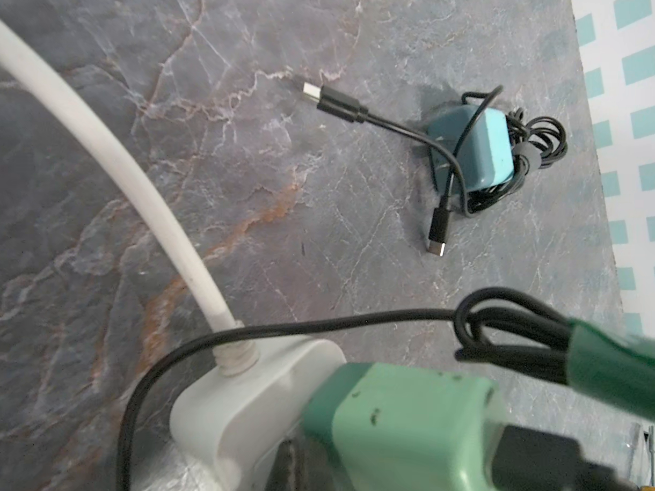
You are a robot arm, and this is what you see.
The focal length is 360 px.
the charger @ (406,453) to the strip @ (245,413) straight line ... 1.6 inches.
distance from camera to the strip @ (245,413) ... 3.6 inches.
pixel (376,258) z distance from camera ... 6.7 inches.
